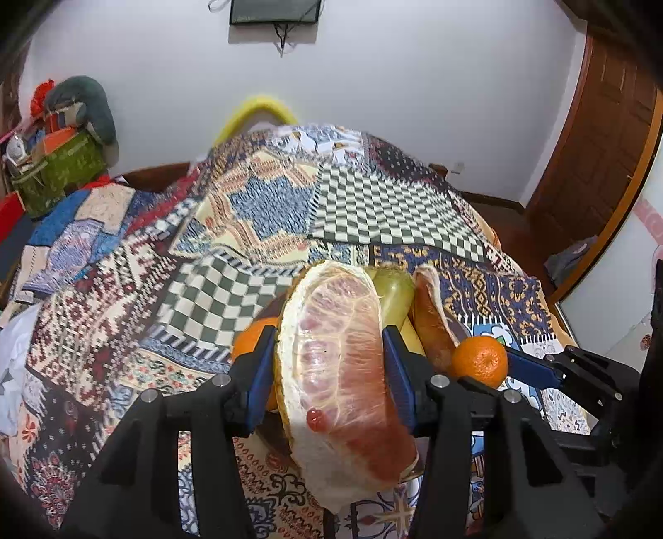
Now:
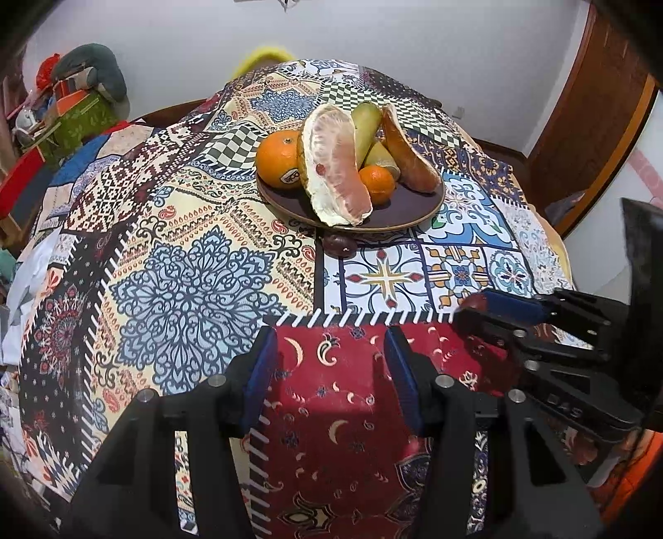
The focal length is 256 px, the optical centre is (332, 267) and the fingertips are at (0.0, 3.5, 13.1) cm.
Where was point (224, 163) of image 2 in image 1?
[193, 335]
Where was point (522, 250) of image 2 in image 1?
[545, 405]
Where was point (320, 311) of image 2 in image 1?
out of view
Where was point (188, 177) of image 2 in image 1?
[149, 372]
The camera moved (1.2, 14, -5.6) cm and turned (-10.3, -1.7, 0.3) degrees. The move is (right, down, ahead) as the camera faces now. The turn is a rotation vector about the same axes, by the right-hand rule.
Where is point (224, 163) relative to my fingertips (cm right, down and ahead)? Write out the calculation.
Same point in image 1: (193, 335)
Lens distortion: too large to triangulate
Depth ~ 25.3 cm
Right of the camera ~ -12.2 cm
Down from the camera ~ -11.7 cm
From the fingertips = (right, down, depth) - fingertips = (-12.2, -11.7, 25.3) - (0.0, 3.5, 13.1) = (-12.2, -15.2, 12.2) cm
Between the fingers? no
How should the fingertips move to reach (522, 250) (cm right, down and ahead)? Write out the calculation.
Same point in image 1: (545, 405)
Lens distortion: too large to triangulate
Depth ~ 23.8 cm
Right of the camera ~ 22.3 cm
Down from the camera ~ -2.0 cm
From the fingertips = (right, down, depth) - fingertips = (22.3, -2.0, 23.8) - (0.0, 3.5, 13.1) = (22.3, -5.5, 10.7) cm
Between the fingers? no
